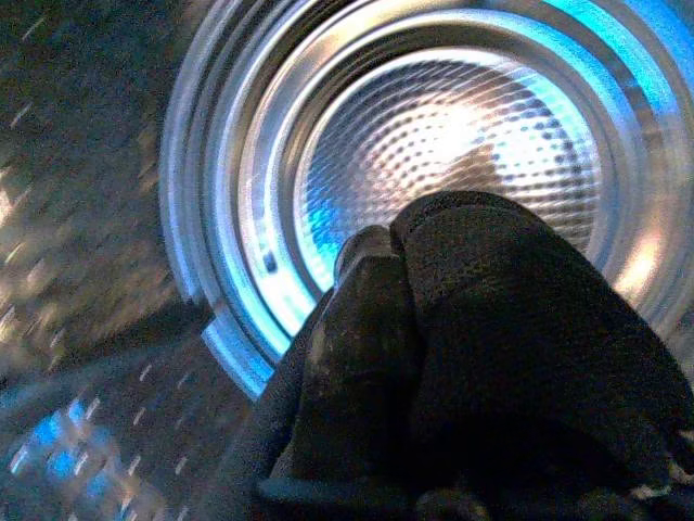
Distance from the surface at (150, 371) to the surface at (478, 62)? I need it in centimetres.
44.9
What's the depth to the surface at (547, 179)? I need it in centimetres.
42.5
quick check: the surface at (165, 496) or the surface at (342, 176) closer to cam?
surface at (165, 496)
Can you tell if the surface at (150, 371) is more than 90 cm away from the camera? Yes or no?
No.
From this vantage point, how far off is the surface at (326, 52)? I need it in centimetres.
44.7
